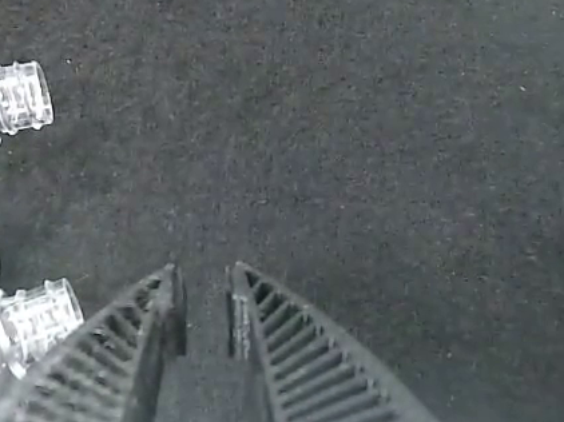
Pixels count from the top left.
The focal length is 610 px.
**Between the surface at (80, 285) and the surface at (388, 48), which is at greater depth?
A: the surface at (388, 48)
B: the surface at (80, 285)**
A

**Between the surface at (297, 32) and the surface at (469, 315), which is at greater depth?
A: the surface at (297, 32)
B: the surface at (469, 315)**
A

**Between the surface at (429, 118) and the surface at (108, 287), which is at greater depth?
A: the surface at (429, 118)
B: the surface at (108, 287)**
A

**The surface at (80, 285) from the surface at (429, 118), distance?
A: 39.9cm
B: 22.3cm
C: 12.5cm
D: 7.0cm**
C

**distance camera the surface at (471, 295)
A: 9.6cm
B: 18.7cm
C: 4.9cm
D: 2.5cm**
B

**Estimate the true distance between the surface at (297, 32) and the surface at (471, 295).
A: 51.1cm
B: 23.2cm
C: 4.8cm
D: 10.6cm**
D

